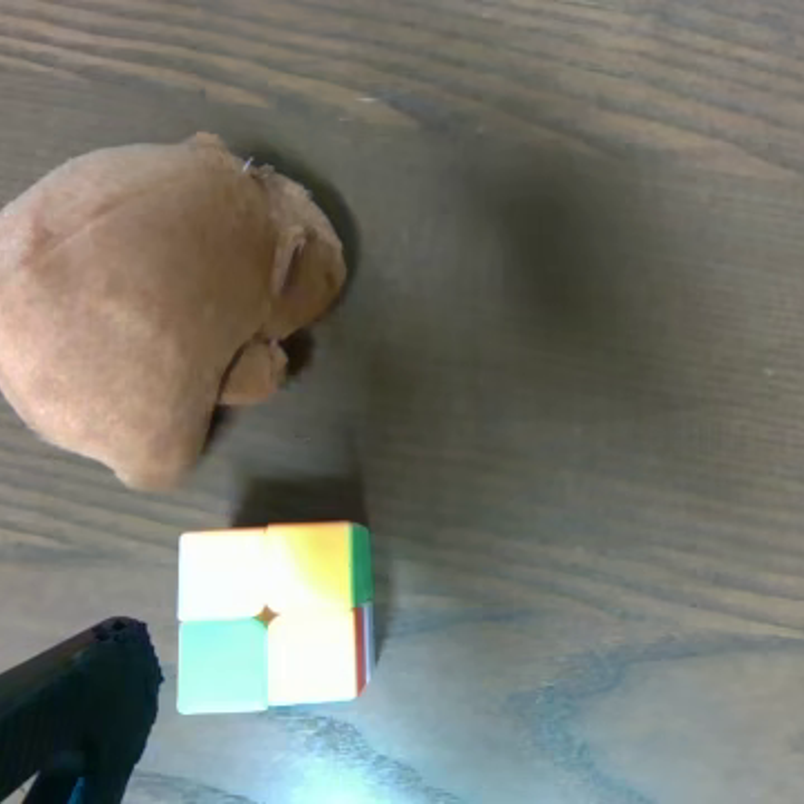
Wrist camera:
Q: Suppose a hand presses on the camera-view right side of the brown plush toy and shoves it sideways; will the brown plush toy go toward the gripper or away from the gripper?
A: away from the gripper
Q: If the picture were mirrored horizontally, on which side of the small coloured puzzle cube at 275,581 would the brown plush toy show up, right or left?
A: right
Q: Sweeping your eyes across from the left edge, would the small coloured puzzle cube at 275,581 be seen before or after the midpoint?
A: before
